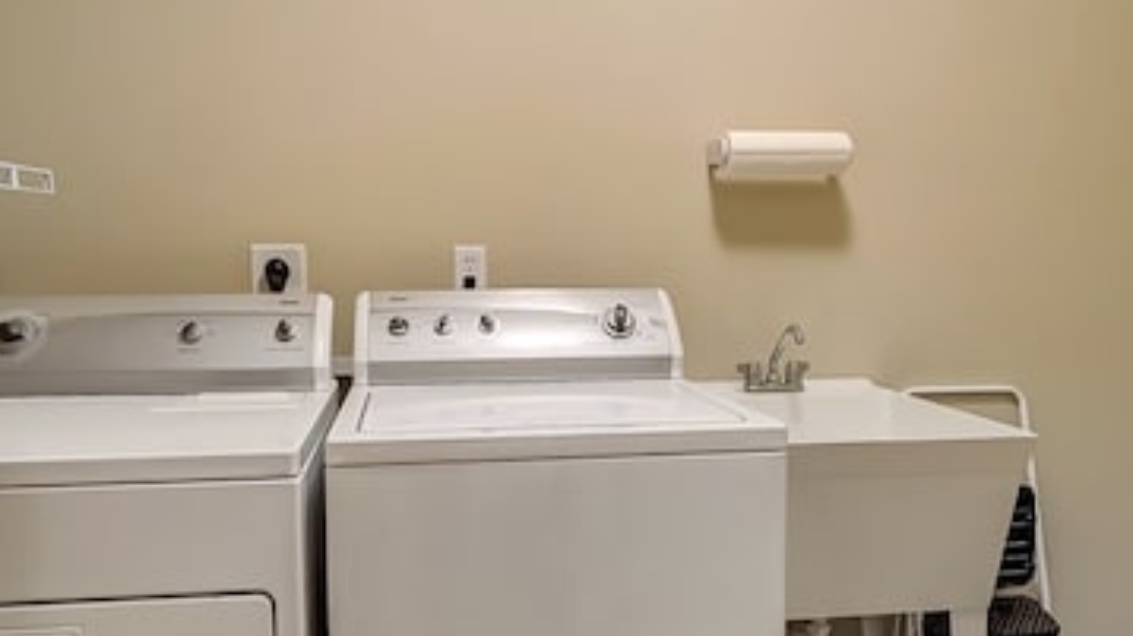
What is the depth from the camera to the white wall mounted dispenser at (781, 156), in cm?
202.7
